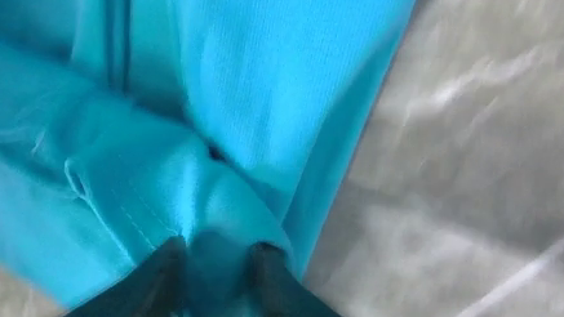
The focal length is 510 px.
**What forward distance along the gripper's pointing direction separates the fingertips from the cloth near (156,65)? Use centimetres. Round it. Number only.**
7

**Checking alignment with the cloth: does the arm go left or right?**
left

